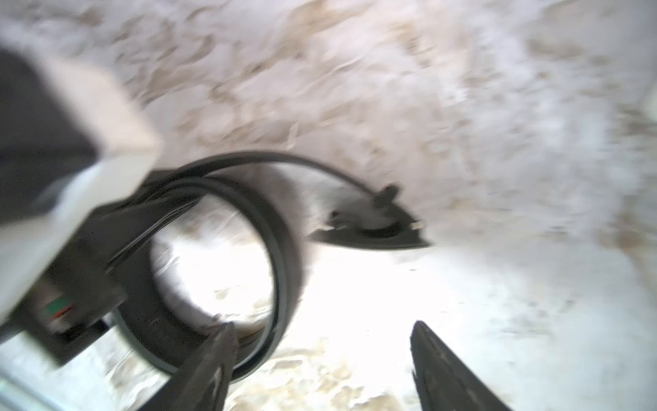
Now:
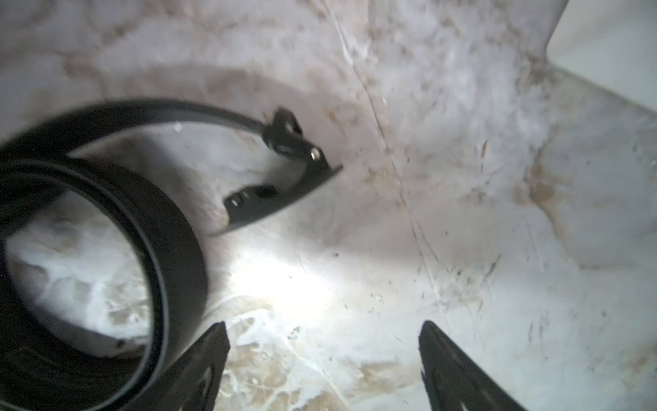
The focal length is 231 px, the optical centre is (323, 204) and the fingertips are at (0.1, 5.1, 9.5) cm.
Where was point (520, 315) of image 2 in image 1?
[595, 355]
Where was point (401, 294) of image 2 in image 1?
[470, 315]
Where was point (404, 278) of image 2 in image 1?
[475, 302]
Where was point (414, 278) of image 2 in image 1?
[484, 302]
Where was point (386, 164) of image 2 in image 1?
[470, 195]
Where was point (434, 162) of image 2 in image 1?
[517, 198]
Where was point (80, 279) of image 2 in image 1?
[194, 259]
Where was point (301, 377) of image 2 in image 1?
[367, 376]
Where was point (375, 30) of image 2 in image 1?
[471, 78]
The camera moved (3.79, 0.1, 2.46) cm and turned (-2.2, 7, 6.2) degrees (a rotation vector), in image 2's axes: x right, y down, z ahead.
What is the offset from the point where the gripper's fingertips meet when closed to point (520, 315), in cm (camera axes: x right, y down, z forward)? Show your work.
Same point in image 1: (595, 355)
Lens distortion: small
With the camera's turn undone = (595, 355) rotated by (2.2, -7, -6.2) degrees = (543, 301)
Parallax in x = 543 - 520 = 23 px
Pixels from centre = 543 - 323 = 220 px
Depth = (focal length × move right - pixels from centre × move ahead) / parallax = (231 × 3.79 - 220 × 2.46) / 23 = (875.49 - 541.2) / 23 = 334.29 / 23 = 14.5 cm
Right of the camera ≈ 12.5 cm
Down from the camera ≈ 6.5 cm
From the fingertips = (right, down, depth) - fingertips = (12.5, 6.5, 14.5) - (0.1, 5.1, 9.5) = (12.4, 1.4, 5.0) cm
If I closed now, would that point be between the fingertips? no
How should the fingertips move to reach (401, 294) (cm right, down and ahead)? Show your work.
Same point in image 1: (470, 315)
Lens distortion: small
With the camera's turn undone = (470, 315) rotated by (2.2, -7, -6.2) degrees = (441, 284)
Parallax in x = 441 - 401 = 40 px
Pixels from centre = 441 - 323 = 118 px
Depth = (focal length × move right - pixels from centre × move ahead) / parallax = (231 × 3.79 - 118 × 2.46) / 40 = (875.49 - 290.28) / 40 = 585.21 / 40 = 14.6 cm
Right of the camera ≈ 4.9 cm
Down from the camera ≈ 5.3 cm
From the fingertips = (right, down, depth) - fingertips = (4.9, 5.3, 14.6) - (0.1, 5.1, 9.5) = (4.8, 0.2, 5.1) cm
If I closed now, would that point be between the fingertips? no
